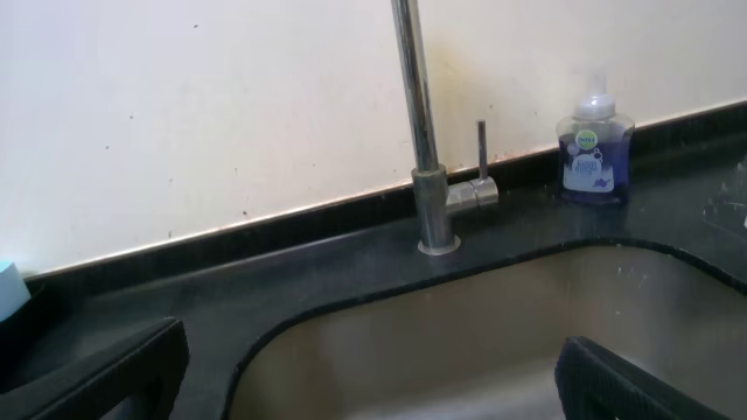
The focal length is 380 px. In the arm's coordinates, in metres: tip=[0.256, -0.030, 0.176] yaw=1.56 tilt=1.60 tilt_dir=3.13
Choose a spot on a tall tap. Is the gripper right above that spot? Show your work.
Tall tap: at (420, 128)
Going straight down, the gripper lands: below the picture
Offset right in the picture ≈ 0.036 m
Offset up in the picture ≈ 0.294 m
Picture right, in the arm's axes = (cos(yaw), sin(yaw)) = (cos(1.56), sin(1.56)) = (0.011, 1.000)
Picture up, in the arm's axes = (-sin(yaw), cos(yaw)) = (-1.000, 0.011)
Move = offset right × picture right + offset up × picture up = 0.036 × (0.011, 1.000) + 0.294 × (-1.000, 0.011) = (-0.294, 0.039) m
Goal = tip + move = (0.256, -0.030) + (-0.294, 0.039) = (-0.038, 0.009) m
Length of the move = √((-0.294)² + 0.039²) = 0.297 m
Lined up (within 0.02 m)? 0.297 ≥ 0.02, so no
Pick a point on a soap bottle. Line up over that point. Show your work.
Soap bottle: at (595, 146)
Going straight down, the gripper lands: below the picture
Offset right in the picture ≈ 0.217 m
Offset up in the picture ≈ 0.332 m
Picture right, in the arm's axes = (cos(yaw), sin(yaw)) = (cos(1.56), sin(1.56)) = (0.011, 1.000)
Picture up, in the arm's axes = (-sin(yaw), cos(yaw)) = (-1.000, 0.011)
Move = offset right × picture right + offset up × picture up = 0.217 × (0.011, 1.000) + 0.332 × (-1.000, 0.011) = (-0.330, 0.221) m
Goal = tip + move = (0.256, -0.030) + (-0.330, 0.221) = (-0.074, 0.191) m
Length of the move = √((-0.330)² + 0.221²) = 0.397 m
Lined up before the move (within 0.02 m)? 0.397 ≥ 0.02, so no
